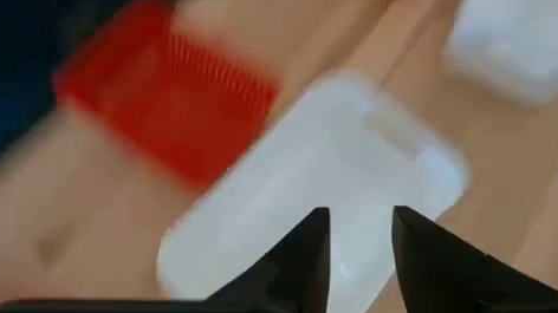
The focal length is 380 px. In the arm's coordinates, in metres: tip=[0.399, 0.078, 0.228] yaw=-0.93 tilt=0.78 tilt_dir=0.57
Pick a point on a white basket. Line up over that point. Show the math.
White basket: at (349, 157)
Spot straight below the gripper: (317, 288)
Error right in the image ≈ 0.028 m
Error up in the image ≈ 0.116 m
Image right, in the arm's axes = (cos(yaw), sin(yaw)) = (cos(-0.93), sin(-0.93)) = (0.598, -0.802)
Image up, in the arm's axes = (-sin(yaw), cos(yaw)) = (0.802, 0.598)
Move = error right · image right + error up · image up = 0.028 · (0.598, -0.802) + 0.116 · (0.802, 0.598) = (0.110, 0.047) m
Target = tip + move = (0.399, 0.078) + (0.110, 0.047) = (0.509, 0.125) m
Distance to move = √(0.110² + 0.047²) = 0.120 m
Lined up already (within 0.02 m)? 0.120 ≥ 0.02, so no
